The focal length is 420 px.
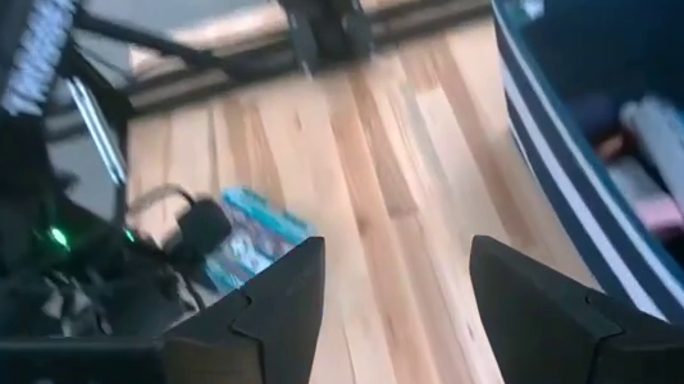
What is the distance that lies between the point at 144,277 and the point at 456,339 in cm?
33.0

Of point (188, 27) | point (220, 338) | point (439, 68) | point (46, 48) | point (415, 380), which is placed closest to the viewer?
point (220, 338)

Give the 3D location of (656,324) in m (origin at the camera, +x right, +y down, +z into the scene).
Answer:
(0.047, 0.020, 0.060)

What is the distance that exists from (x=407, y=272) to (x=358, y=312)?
7.8 centimetres

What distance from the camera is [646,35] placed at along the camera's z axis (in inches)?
18.60

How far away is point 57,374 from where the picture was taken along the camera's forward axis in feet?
0.119

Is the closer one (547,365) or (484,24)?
(547,365)

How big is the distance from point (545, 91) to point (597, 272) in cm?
24.5

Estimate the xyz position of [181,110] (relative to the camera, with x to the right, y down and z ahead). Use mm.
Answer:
(-264, -134, 690)

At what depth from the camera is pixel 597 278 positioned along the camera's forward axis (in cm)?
45.6

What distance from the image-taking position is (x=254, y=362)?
0.183ft

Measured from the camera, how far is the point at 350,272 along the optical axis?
0.522m

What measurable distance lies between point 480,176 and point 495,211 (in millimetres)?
53

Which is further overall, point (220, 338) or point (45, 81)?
point (45, 81)

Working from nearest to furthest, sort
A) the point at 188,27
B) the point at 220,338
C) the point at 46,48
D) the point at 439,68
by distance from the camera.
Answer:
the point at 220,338 → the point at 46,48 → the point at 439,68 → the point at 188,27

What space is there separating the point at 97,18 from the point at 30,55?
1.035 ft

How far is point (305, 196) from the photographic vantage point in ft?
1.901

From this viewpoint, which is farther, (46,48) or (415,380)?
(415,380)

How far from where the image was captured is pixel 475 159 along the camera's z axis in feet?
1.833

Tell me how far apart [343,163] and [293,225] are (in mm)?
127

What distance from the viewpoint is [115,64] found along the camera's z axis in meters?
0.682

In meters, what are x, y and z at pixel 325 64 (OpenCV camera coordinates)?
(-0.026, -0.207, 0.671)

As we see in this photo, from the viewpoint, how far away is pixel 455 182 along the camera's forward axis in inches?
21.66
